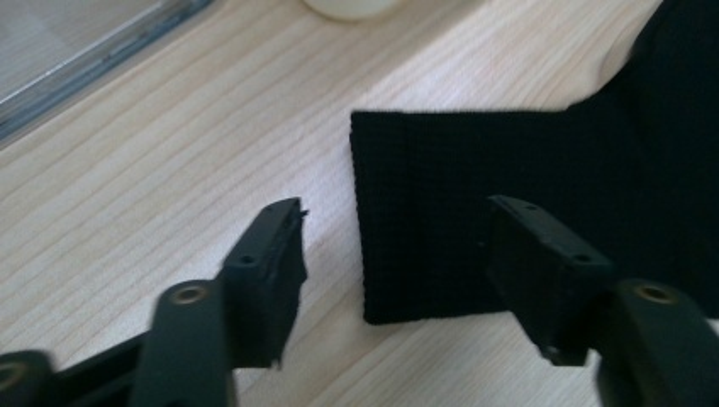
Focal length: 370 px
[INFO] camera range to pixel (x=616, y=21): 165mm
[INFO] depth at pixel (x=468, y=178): 137mm
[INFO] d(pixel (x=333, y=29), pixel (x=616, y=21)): 128mm
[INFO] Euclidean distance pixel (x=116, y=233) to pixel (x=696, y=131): 235mm
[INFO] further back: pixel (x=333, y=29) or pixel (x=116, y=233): pixel (x=333, y=29)
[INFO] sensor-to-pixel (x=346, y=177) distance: 145mm
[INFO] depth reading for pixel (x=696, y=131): 152mm
